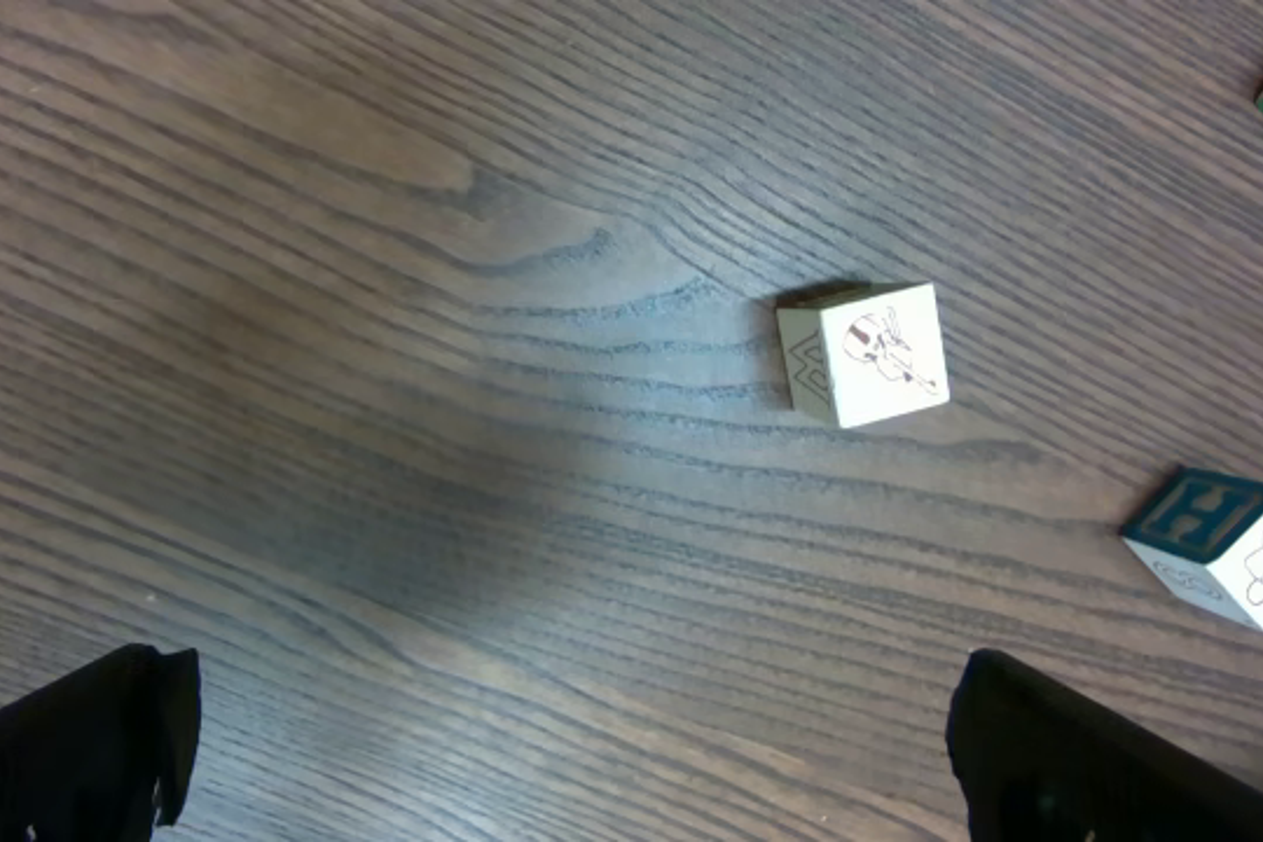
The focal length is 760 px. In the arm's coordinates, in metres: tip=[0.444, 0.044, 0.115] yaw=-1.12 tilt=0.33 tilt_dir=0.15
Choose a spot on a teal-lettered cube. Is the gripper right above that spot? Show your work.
Teal-lettered cube: pixel (1210, 529)
Spot straight below the gripper: (498, 483)
Gap right in the image ≈ 0.203 m
Gap up in the image ≈ -0.012 m
Image right, in the arm's axes = (cos(yaw), sin(yaw)) = (cos(-1.12), sin(-1.12)) = (0.436, -0.900)
Image up, in the arm's axes = (-sin(yaw), cos(yaw)) = (0.900, 0.436)
Move = gap right · image right + gap up · image up = 0.203 · (0.436, -0.900) + (-0.012) · (0.900, 0.436) = (0.078, -0.188) m
Goal = tip + move = (0.444, 0.044) + (0.078, -0.188) = (0.522, -0.144) m
Length of the move = √(0.078² + (-0.188)²) = 0.204 m
Lined up (within 0.02 m)? 0.204 ≥ 0.02, so no
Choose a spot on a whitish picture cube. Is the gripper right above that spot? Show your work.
Whitish picture cube: pixel (861, 337)
Spot straight below the gripper: (498, 483)
Gap right in the image ≈ 0.088 m
Gap up in the image ≈ 0.043 m
Image right, in the arm's axes = (cos(yaw), sin(yaw)) = (cos(-1.12), sin(-1.12)) = (0.436, -0.900)
Image up, in the arm's axes = (-sin(yaw), cos(yaw)) = (0.900, 0.436)
Move = gap right · image right + gap up · image up = 0.088 · (0.436, -0.900) + 0.043 · (0.900, 0.436) = (0.077, -0.060) m
Goal = tip + move = (0.444, 0.044) + (0.077, -0.060) = (0.521, -0.016) m
Length of the move = √(0.077² + (-0.060)²) = 0.098 m
Lined up (within 0.02 m)? 0.098 ≥ 0.02, so no
